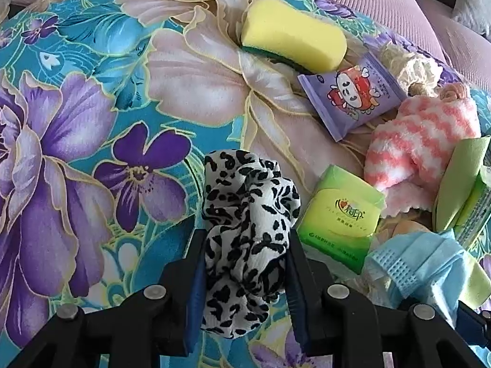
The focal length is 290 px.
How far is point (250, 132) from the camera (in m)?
0.211
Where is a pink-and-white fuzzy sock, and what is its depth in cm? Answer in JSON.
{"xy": [418, 137], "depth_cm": 18.3}
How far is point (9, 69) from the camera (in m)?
0.186
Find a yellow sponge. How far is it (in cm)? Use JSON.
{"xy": [293, 35], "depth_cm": 23.4}
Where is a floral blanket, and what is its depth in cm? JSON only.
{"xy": [21, 141], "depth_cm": 16.2}
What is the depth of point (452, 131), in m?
0.177
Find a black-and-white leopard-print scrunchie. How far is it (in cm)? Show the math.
Position in the image: (248, 245)
Edges: (206, 243), (288, 245)
Span in the image = sqrt((288 - 206)^2 + (245 - 243)^2) = 82 px
True span ≈ 2.9 cm
Distance = focal length * true span / span in the image = 290 * 2.9 / 82 = 10.3 cm
